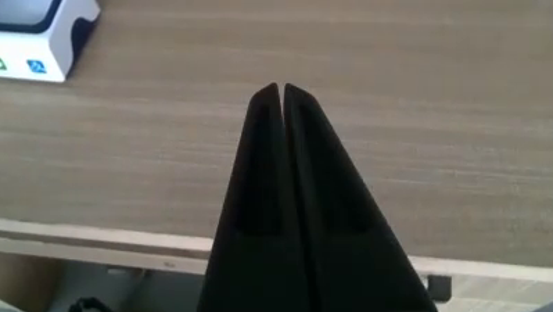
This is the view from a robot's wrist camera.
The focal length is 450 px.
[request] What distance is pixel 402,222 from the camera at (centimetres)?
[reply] 38.7 cm
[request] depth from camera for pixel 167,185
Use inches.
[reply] 16.4 in
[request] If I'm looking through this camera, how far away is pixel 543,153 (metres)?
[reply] 0.418 m
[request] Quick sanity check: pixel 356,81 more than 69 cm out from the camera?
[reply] no
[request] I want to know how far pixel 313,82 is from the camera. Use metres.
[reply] 0.465 m
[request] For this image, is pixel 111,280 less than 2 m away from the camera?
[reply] yes
